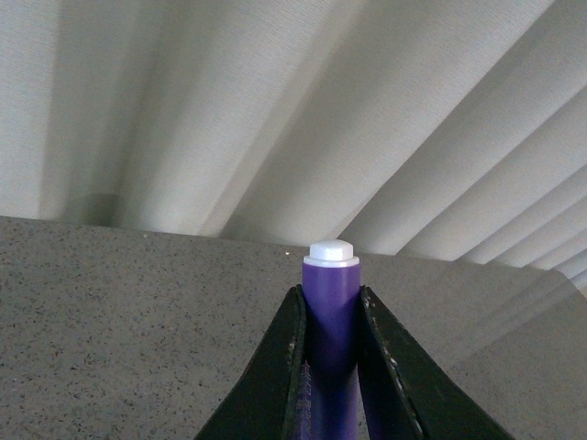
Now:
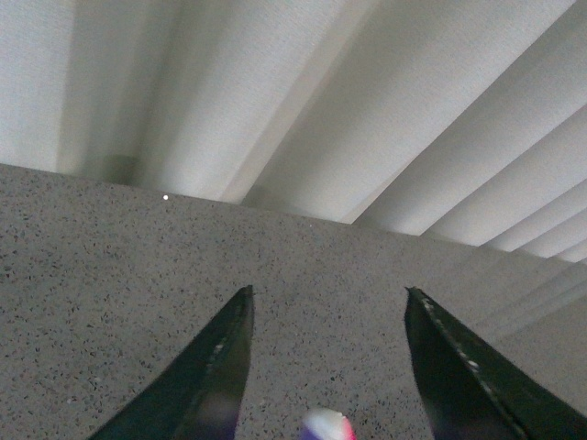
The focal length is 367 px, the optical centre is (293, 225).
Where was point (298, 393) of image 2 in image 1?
hidden
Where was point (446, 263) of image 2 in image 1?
[421, 280]
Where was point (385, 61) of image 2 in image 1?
[347, 101]
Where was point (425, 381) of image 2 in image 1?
on the gripper
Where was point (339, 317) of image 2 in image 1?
hidden
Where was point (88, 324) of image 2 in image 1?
[72, 367]
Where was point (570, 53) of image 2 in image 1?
[516, 87]
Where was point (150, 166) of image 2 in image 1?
[130, 205]
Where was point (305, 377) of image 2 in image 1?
hidden
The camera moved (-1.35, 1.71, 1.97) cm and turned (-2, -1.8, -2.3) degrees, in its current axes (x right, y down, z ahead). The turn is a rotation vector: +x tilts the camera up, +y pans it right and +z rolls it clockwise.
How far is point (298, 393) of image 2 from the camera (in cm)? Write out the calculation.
Same point in image 1: hidden, so can't triangulate
Depth ≈ 26.8 cm
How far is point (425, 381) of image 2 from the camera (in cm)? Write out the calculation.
Same point in image 1: it moves with the camera, so can't triangulate
Depth ≈ 8.7 cm
